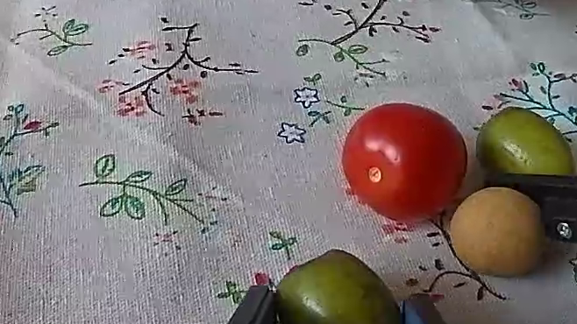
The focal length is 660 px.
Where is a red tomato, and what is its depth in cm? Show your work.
Location: (404, 160)
Edges: (343, 140), (462, 183)
Apparent size = sqrt((462 - 343)**2 + (183 - 140)**2) = 127 px
Real size ~ 3.6 cm
Depth = focal length * real size / apparent size = 660 * 3.6 / 127 = 18.7 cm
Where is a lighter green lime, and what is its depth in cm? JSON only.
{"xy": [523, 147], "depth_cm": 19.6}
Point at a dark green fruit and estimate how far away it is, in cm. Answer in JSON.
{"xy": [342, 316], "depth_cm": 14.2}
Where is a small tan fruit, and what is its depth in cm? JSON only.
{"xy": [497, 231], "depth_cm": 17.6}
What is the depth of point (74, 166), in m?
0.193
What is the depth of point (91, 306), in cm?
16.1
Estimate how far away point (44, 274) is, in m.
0.165
